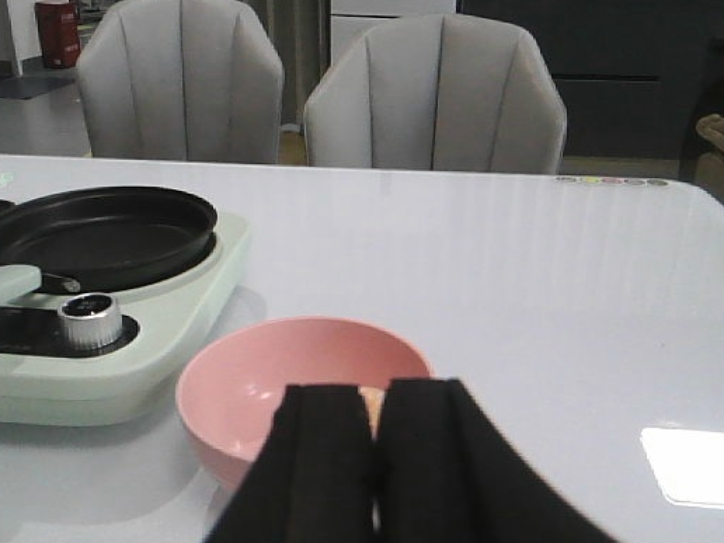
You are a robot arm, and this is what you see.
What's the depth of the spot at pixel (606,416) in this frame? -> about 43.8 cm
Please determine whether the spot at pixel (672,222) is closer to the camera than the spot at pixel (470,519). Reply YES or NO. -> NO
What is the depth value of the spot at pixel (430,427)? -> about 10.3 cm
